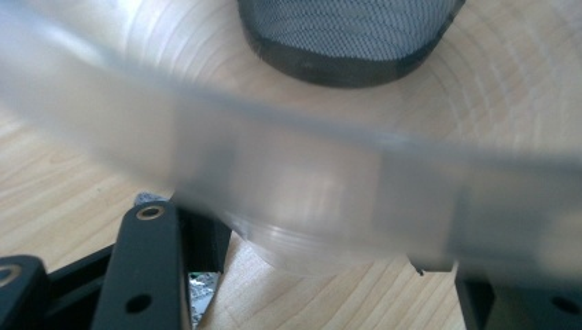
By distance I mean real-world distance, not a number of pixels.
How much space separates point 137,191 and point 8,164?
0.10 meters

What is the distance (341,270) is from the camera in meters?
0.17

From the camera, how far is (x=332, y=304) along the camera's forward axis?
0.548 ft

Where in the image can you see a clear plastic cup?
(323, 200)

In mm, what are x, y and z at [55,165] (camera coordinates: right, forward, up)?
(-164, 205, 0)

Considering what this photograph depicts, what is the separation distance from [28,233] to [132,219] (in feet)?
0.55

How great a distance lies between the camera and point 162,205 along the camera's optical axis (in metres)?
0.08

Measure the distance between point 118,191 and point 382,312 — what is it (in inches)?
7.09

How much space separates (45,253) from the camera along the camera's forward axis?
0.579ft

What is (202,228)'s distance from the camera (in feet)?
0.26

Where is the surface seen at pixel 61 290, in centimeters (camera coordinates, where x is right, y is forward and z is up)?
(-4.9, 6.3, -2.7)

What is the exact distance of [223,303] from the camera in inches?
6.52

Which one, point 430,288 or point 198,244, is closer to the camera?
point 198,244

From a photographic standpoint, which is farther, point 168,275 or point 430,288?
point 430,288

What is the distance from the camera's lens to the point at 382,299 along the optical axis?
169 mm

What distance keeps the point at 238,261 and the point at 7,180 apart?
0.17 metres

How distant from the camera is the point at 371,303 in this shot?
6.61 inches

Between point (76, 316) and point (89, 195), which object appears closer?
point (76, 316)

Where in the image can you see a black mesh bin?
(343, 41)
